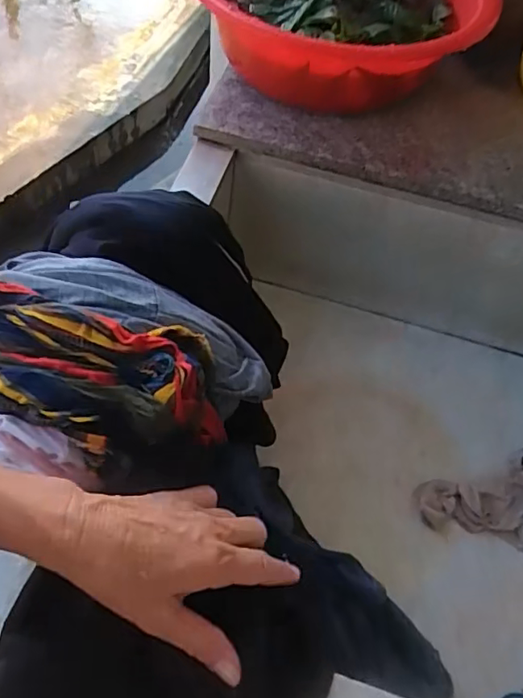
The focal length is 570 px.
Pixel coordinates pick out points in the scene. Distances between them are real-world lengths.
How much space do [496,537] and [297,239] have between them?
393 millimetres

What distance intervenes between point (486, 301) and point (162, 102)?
5.335 ft

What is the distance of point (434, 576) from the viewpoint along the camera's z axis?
0.59 metres

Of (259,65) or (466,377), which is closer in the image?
(259,65)

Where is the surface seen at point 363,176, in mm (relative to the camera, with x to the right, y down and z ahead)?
(104, -179, 585)

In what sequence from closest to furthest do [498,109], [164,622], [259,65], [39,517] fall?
1. [39,517]
2. [164,622]
3. [259,65]
4. [498,109]

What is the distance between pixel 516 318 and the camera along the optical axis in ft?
2.25

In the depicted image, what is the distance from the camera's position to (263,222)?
0.69 m

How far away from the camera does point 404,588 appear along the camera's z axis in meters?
0.59

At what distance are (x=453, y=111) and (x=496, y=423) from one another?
0.36 metres

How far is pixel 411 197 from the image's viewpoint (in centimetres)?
59.1

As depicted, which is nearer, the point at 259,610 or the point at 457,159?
the point at 259,610

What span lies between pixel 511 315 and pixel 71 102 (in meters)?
1.79

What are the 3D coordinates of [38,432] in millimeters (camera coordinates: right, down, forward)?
(-153, 57, 383)

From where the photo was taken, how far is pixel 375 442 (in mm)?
663

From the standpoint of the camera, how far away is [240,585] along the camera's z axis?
13.95 inches

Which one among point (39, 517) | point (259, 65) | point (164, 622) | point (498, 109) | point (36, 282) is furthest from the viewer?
point (498, 109)

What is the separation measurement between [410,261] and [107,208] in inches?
14.38

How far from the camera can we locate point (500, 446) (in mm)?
668

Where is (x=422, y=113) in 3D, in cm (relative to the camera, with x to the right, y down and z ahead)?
(17.3, -25.5, 61.2)

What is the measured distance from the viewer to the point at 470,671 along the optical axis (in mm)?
549

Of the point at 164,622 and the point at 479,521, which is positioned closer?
the point at 164,622

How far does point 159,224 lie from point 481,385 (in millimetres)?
451
